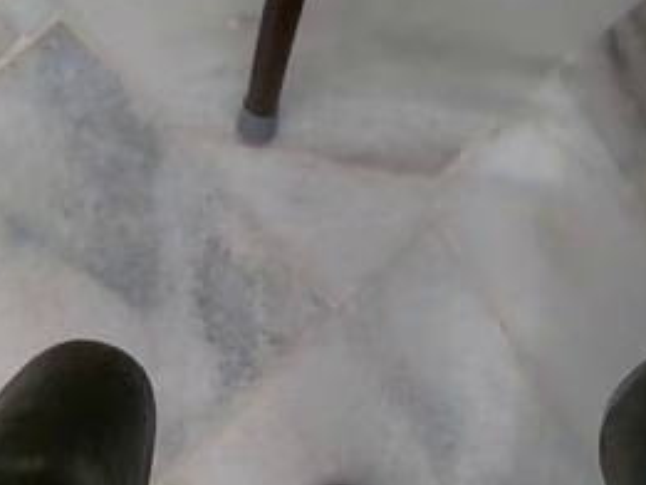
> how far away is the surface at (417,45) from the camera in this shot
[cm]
I'd estimate 68.0 centimeters.
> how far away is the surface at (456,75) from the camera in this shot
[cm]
I'd estimate 67.8 centimeters.
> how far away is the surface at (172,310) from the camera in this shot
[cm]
I'd estimate 64.2 centimeters.
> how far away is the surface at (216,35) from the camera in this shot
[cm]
I'd estimate 67.2 centimeters.
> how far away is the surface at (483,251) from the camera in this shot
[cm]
I'd estimate 65.9 centimeters.
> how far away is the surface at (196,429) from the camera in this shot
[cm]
I'd estimate 63.0 centimeters.
